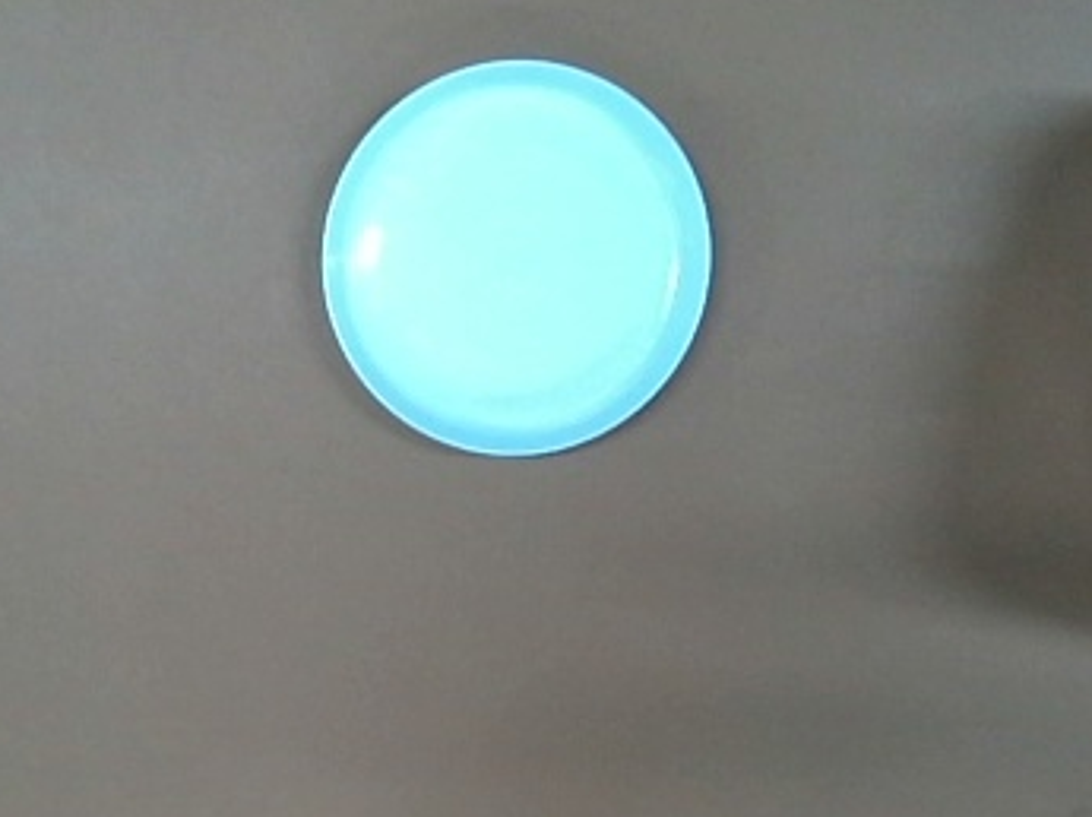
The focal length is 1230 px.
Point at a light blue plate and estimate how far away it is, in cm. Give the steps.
Location: (520, 242)
Endpoints: (517, 61), (517, 454)
Span in pixels = 454 − 61 = 393 px
Physical span ≈ 18.5 cm
Depth = focal length × physical span ÷ span in pixels = 1230 × 18.5 ÷ 393 = 57.9 cm
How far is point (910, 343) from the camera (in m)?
0.60
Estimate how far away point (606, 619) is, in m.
0.63
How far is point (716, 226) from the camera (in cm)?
59.8
